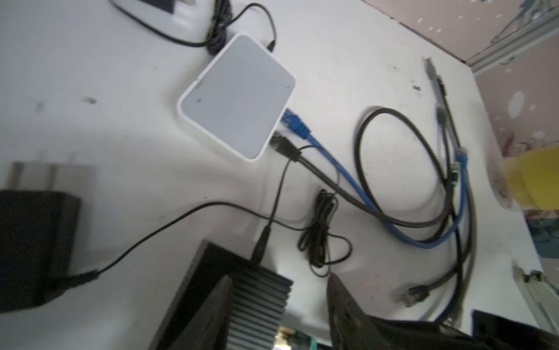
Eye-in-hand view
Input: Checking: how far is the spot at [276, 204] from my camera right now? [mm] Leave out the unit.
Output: 176
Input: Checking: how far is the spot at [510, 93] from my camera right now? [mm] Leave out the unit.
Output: 534
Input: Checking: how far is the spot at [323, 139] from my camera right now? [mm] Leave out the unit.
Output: 223
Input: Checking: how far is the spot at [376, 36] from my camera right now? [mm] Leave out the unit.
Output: 344
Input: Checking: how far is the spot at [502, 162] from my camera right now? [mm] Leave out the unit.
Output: 429
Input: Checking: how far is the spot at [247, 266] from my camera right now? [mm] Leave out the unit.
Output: 127
